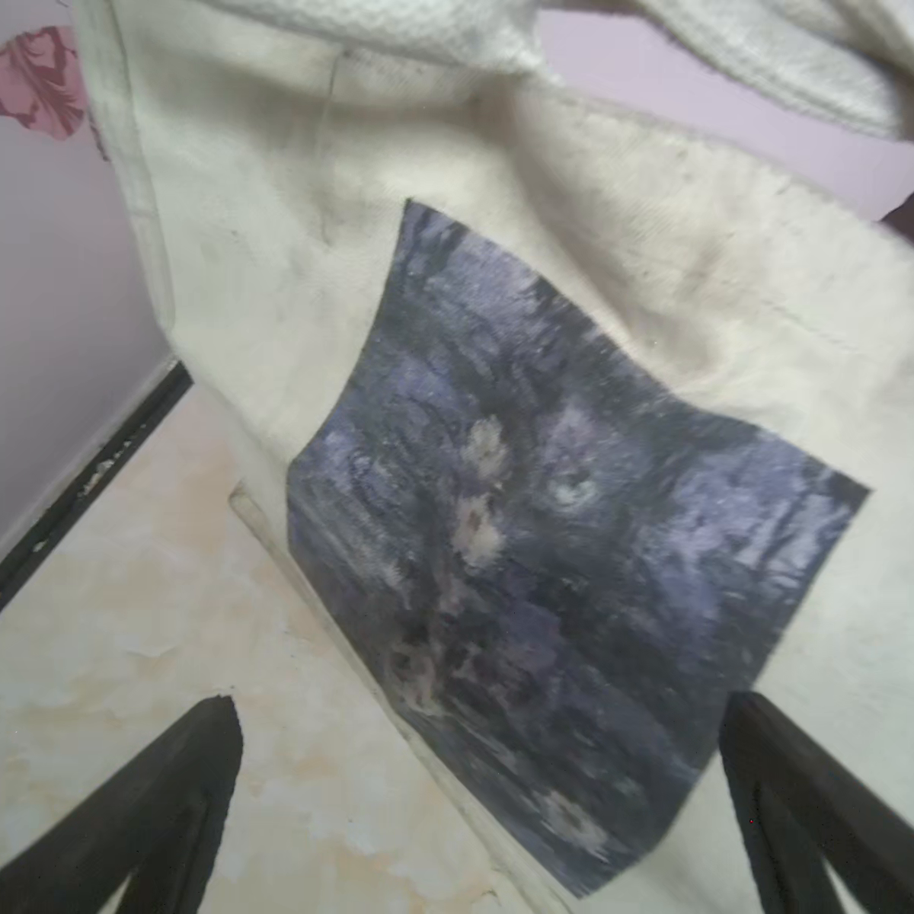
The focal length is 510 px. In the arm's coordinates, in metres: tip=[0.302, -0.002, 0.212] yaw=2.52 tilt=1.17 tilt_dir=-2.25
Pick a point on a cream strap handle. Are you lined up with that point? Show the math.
Cream strap handle: at (892, 68)
Spot straight below the gripper: (422, 835)
Offset right in the image ≈ 0.087 m
Offset up in the image ≈ 0.112 m
Image right, in the arm's axes = (cos(yaw), sin(yaw)) = (cos(2.52), sin(2.52)) = (-0.813, 0.582)
Image up, in the arm's axes = (-sin(yaw), cos(yaw)) = (-0.582, -0.813)
Move = offset right · image right + offset up · image up = 0.087 · (-0.813, 0.582) + 0.112 · (-0.582, -0.813) = (-0.136, -0.040) m
Target = tip + move = (0.302, -0.002) + (-0.136, -0.040) = (0.166, -0.042) m
Length of the move = √((-0.136)² + (-0.040)²) = 0.142 m
Lined up (within 0.02 m)? 0.142 ≥ 0.02, so no
